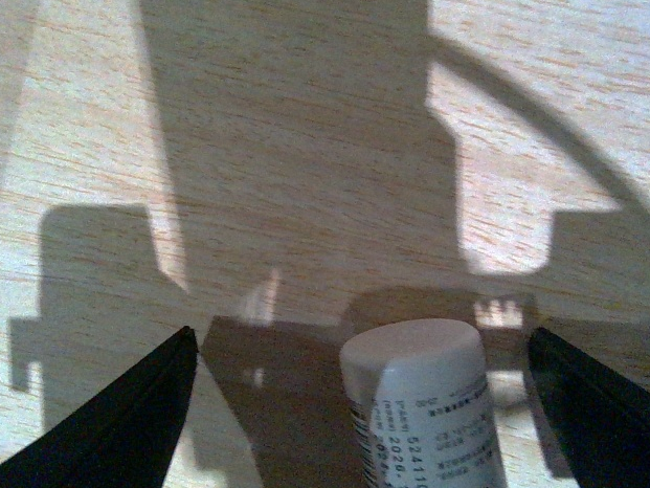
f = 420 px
Of the medicine bottle at (423,414) and the drawer at (307,151), the one nearer the lens is the medicine bottle.
Looking through the camera, pixel (291,449) is about 10.6 centimeters away.
Pixel (227,48) lies at roughly 10.3 centimeters from the camera.
Pixel (101,37) appears at a camera distance of 10.5 centimeters.
